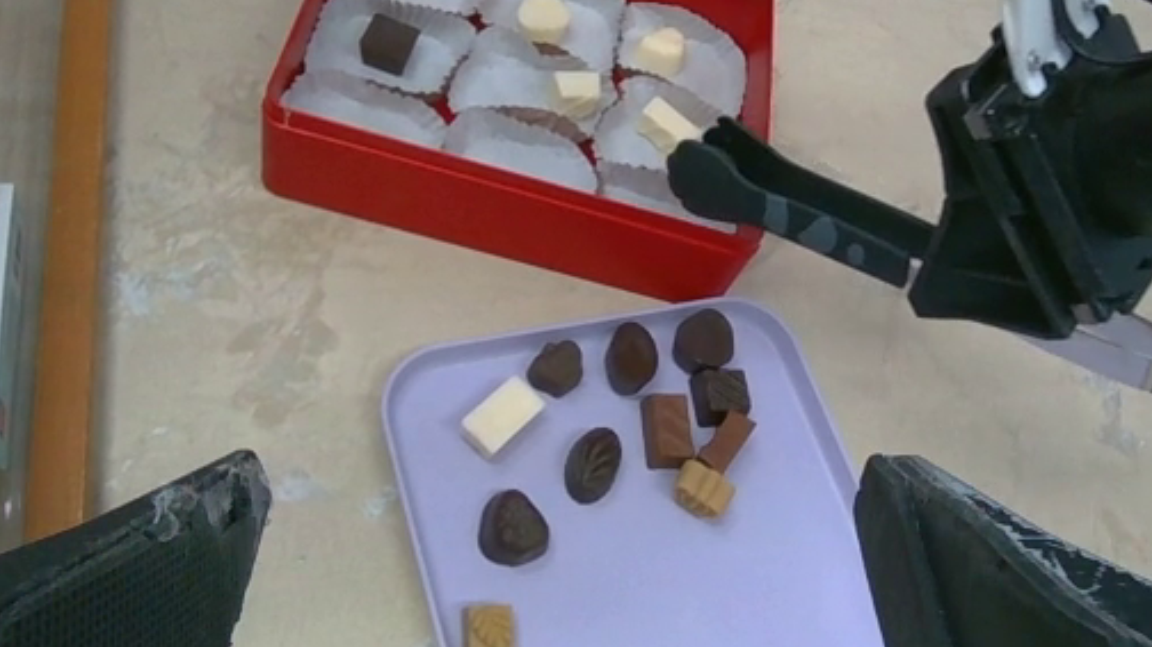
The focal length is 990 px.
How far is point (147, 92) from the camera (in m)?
0.492
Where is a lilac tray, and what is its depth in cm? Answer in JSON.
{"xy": [696, 625], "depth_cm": 44.0}
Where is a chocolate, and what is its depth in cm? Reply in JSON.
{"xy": [515, 538], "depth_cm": 41.9}
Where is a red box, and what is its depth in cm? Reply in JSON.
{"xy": [394, 184], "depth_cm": 46.8}
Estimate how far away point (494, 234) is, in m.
0.493
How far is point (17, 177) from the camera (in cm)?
44.0
